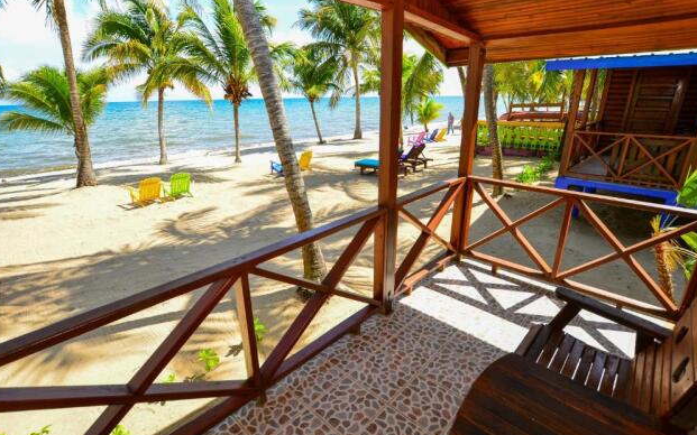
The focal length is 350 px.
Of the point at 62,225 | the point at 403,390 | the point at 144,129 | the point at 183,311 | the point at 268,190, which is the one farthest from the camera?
the point at 144,129

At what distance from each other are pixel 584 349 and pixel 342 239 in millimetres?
5420

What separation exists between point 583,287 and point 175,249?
7.12m

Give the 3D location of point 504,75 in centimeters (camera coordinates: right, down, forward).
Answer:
(852, -774, 1890)

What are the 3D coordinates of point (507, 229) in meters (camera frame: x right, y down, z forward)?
(1.92, 0.14, 4.16)

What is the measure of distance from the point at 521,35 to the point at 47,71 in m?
16.1

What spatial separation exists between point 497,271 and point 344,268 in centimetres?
250

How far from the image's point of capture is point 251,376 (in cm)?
245

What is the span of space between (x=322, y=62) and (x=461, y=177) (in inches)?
724

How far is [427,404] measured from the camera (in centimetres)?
255

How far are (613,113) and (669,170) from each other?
13.7ft

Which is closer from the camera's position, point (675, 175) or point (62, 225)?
point (675, 175)

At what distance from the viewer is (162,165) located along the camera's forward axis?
18.2 metres

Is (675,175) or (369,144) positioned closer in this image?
(675,175)

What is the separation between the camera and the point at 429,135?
24.2 metres

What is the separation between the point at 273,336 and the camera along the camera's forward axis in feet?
14.8

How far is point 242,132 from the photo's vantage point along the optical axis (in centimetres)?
3934

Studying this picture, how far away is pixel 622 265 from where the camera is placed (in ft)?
19.0

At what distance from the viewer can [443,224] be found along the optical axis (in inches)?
316

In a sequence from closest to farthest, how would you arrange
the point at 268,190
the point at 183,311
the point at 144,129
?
the point at 183,311
the point at 268,190
the point at 144,129

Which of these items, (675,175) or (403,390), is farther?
(675,175)

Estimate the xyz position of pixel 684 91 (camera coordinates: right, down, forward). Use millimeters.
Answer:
(8687, -3267, 8956)

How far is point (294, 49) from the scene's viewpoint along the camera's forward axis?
17956 millimetres
